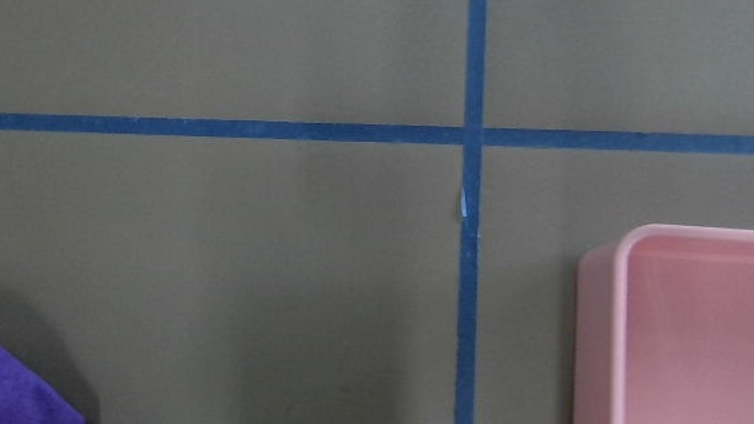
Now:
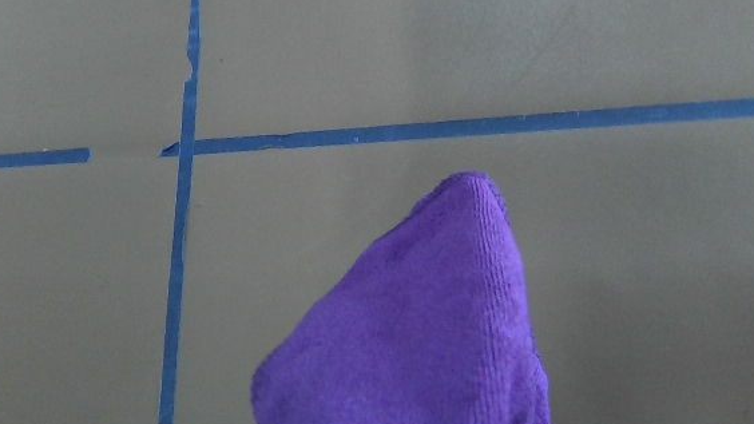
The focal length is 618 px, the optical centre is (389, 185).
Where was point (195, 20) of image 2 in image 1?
out of view
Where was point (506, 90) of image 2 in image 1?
[175, 97]
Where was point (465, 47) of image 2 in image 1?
[140, 46]
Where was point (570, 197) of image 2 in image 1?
[224, 214]
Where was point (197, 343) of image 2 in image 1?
out of view
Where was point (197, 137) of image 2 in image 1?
out of view
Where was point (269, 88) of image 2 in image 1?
out of view
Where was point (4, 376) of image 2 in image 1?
out of view
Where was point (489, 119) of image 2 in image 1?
[156, 127]
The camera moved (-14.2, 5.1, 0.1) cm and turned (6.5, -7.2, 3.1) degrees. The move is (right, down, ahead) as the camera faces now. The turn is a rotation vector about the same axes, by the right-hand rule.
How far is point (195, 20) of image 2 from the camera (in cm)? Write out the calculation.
In image 1: out of view, so can't triangulate
Depth ≈ 41.5 cm
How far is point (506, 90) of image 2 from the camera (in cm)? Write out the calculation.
In image 1: (175, 97)
Lens distortion: small
Corrected for the turn = (175, 97) rotated by (-6.5, 7.2, -3.1) degrees = (258, 179)
Disparity in x = 258 − 506 = -248 px
Pixels from centre = 258 − 389 = -131 px
Depth = (focal length × move right − pixels from centre × move ahead) / disparity = (618 × (-14.2) − (-131) × 0.1) / (-248) = (-8775.6 − (-13.1)) / (-248) = -8762.5 / (-248) = 35.3 cm
